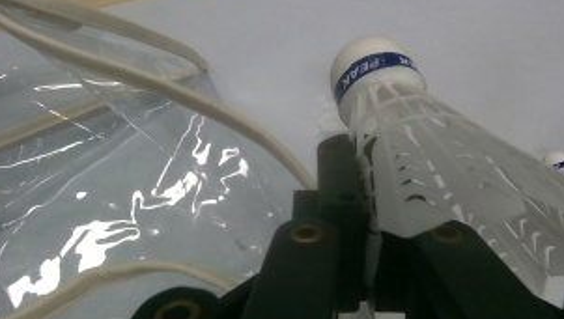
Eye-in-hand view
Query: Report the depth value at the spot at (x=146, y=140).
Result: 33.9 cm.
Query: Compute the depth of the spot at (x=441, y=51) in camera coordinates.
Result: 42.7 cm.
Query: What's the length of the vector from the spot at (x=284, y=235) to the spot at (x=473, y=83)?
Result: 42.3 cm.
Query: What distance is there between the spot at (x=70, y=79) and the spot at (x=146, y=140)?
Result: 7.8 cm.
Query: How far off is the spot at (x=228, y=32) from whoever took this picture?
Result: 37.8 cm.
Query: Need to know the nearer one: the spot at (x=34, y=278) or the spot at (x=473, y=83).
Result: The spot at (x=34, y=278).
